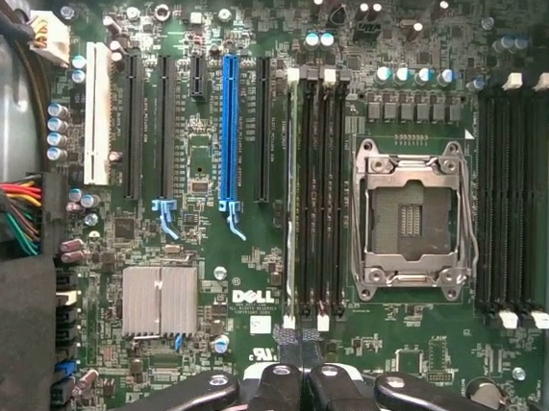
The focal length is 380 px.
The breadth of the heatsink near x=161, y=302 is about 4.4 cm.
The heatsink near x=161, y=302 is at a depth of 23.4 cm.
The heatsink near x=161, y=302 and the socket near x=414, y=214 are 16.9 cm apart.
